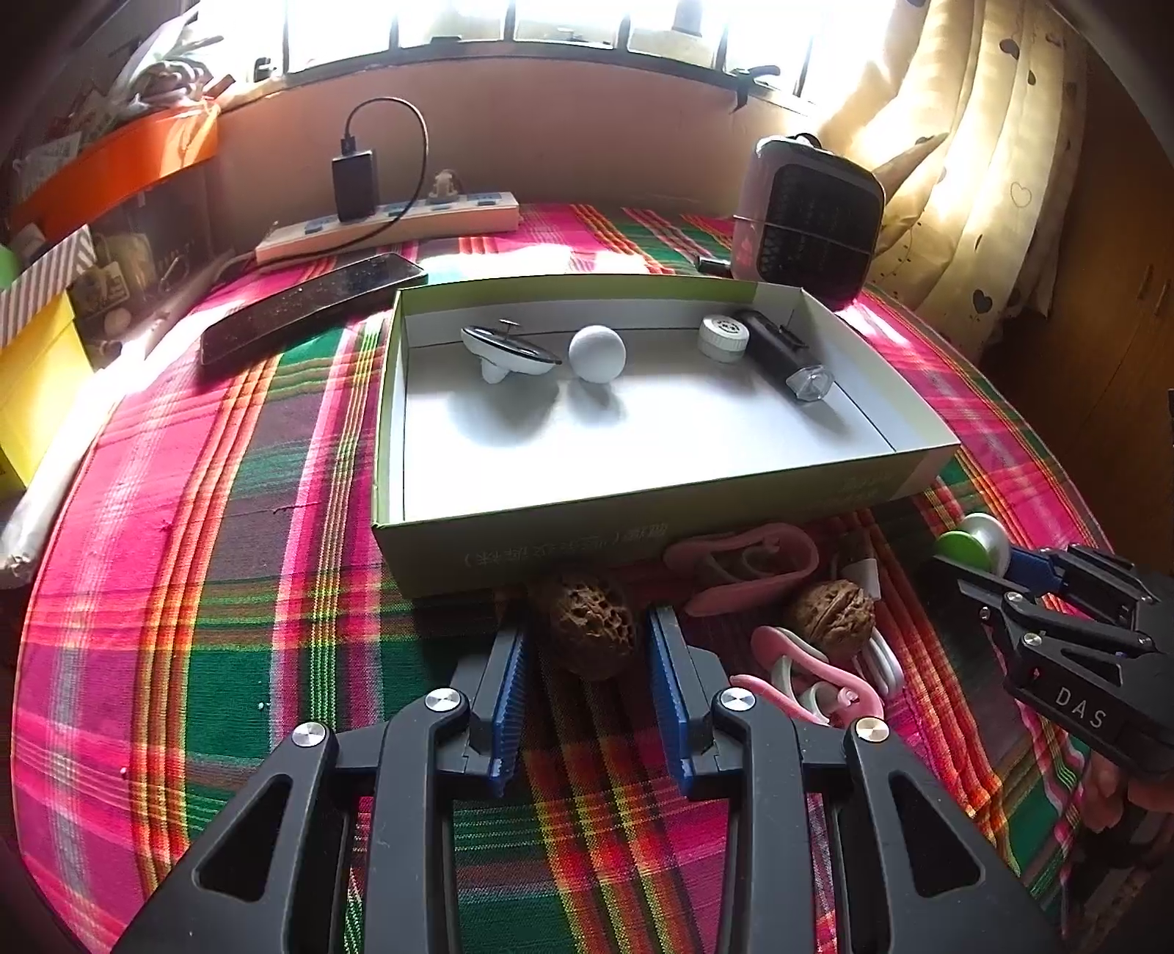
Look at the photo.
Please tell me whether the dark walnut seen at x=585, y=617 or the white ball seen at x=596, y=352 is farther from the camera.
It would be the white ball.
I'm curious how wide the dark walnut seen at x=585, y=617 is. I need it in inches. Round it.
Somewhere near 1 in.
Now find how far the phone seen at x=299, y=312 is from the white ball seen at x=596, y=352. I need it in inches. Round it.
7 in
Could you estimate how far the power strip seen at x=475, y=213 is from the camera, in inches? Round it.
Estimated at 13 in.
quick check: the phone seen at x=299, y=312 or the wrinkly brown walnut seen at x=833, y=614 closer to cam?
That's the wrinkly brown walnut.
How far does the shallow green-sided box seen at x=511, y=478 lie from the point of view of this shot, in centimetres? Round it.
Close to 16 cm.
